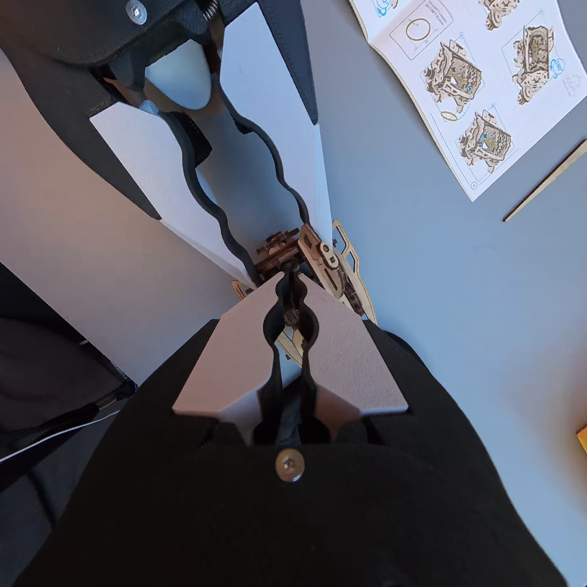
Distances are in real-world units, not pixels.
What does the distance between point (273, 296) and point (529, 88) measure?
288mm

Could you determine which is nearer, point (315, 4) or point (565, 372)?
point (315, 4)

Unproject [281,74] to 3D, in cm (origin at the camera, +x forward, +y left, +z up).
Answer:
(9.3, 0.4, 8.3)

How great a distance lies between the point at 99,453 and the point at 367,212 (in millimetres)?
212

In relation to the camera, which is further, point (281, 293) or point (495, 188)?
point (495, 188)

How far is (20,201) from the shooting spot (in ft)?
0.56

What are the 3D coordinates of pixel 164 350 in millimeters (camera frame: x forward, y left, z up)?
(200, 105, -46)

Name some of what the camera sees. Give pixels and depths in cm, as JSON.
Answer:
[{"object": "model", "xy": [320, 257], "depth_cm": 13.0}, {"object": "instruction sheet", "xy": [476, 79], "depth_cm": 19.8}, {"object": "thin wooden strip", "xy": [554, 176], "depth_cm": 22.1}]

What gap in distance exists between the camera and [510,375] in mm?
252

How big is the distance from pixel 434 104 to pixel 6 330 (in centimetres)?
44.1

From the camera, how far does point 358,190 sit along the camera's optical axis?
0.20 metres

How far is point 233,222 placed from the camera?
193 mm

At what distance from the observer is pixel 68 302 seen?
185 millimetres

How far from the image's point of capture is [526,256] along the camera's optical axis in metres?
0.23

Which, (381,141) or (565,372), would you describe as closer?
(381,141)

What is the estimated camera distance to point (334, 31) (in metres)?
0.18

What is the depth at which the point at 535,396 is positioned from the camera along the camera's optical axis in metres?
0.26

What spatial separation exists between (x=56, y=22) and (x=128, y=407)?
0.12 m
